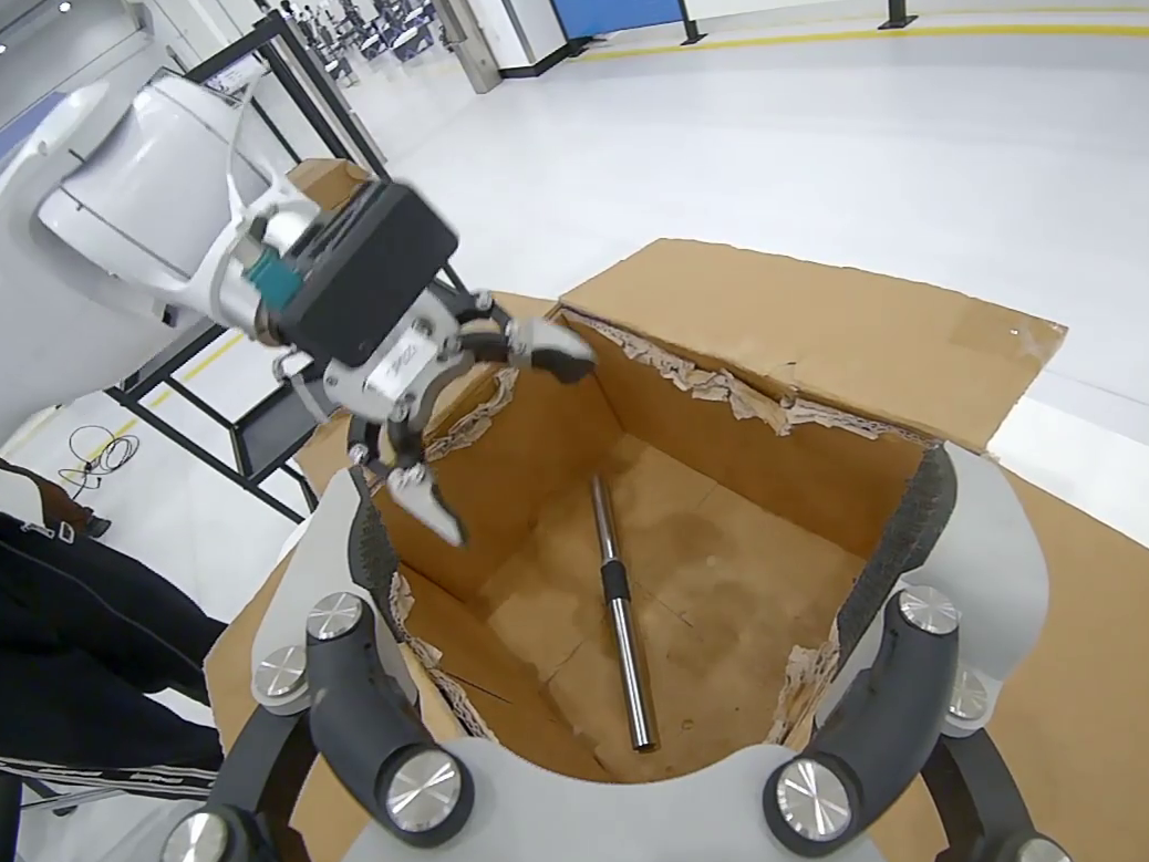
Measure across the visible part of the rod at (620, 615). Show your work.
Real size ≈ 21.7 cm
Edge pixels: (595, 476), (646, 750)
Size in the image = sqrt((646 - 595)^2 + (750 - 476)^2) = 279 px
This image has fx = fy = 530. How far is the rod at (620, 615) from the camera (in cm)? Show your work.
Depth = focal length * real size / size in the image = 530 * 21.7 / 279 = 41.2 cm
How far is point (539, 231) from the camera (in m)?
2.289
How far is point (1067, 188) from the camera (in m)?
1.357
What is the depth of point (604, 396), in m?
0.472
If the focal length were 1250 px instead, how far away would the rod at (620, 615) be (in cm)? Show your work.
Depth = focal length * real size / size in the image = 1250 * 21.7 / 279 = 97.2 cm
